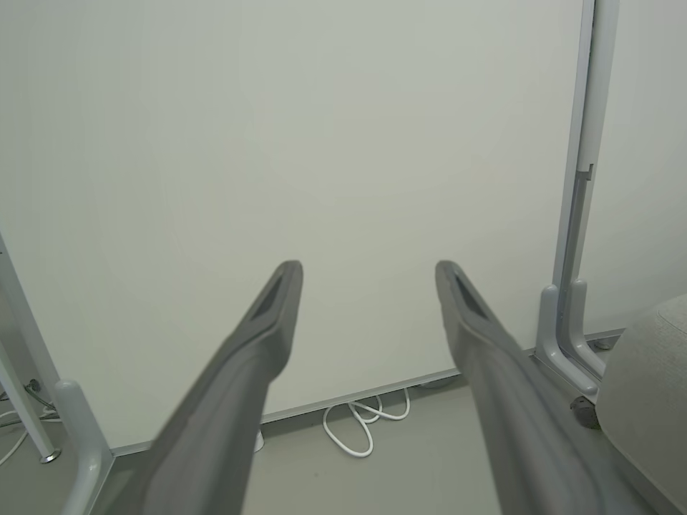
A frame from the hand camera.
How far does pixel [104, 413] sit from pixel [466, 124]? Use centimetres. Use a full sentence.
As the crow flies, pixel [466, 124] to pixel [104, 413] is 83 cm.

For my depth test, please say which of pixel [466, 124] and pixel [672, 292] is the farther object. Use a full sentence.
Between pixel [466, 124] and pixel [672, 292], the one lying at greater depth is pixel [672, 292].

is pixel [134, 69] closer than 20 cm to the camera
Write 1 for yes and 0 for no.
0

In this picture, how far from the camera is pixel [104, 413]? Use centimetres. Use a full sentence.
The distance from the camera to pixel [104, 413] is 67 cm.

